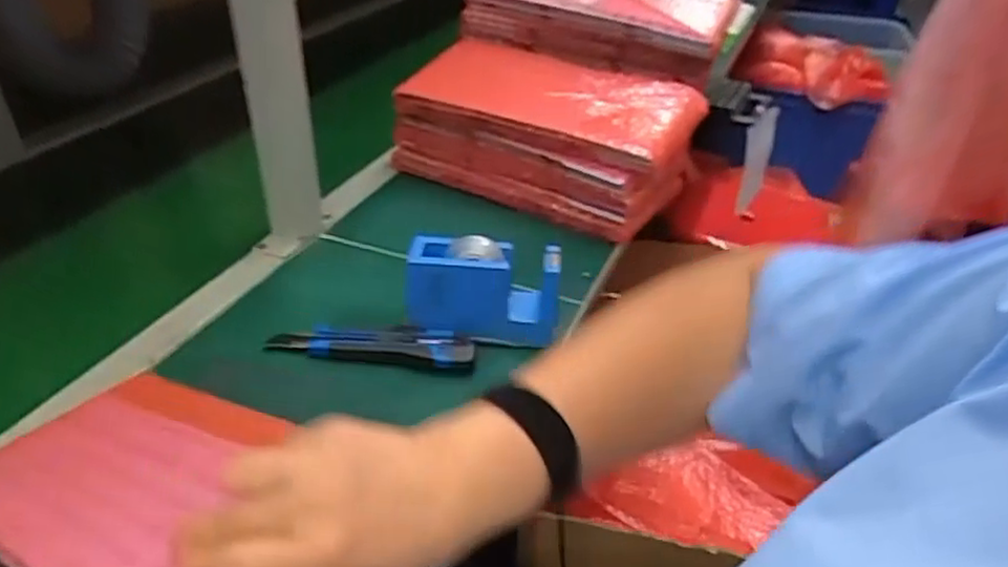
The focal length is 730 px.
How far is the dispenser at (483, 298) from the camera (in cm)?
63.8
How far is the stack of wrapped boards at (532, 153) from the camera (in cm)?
86.8
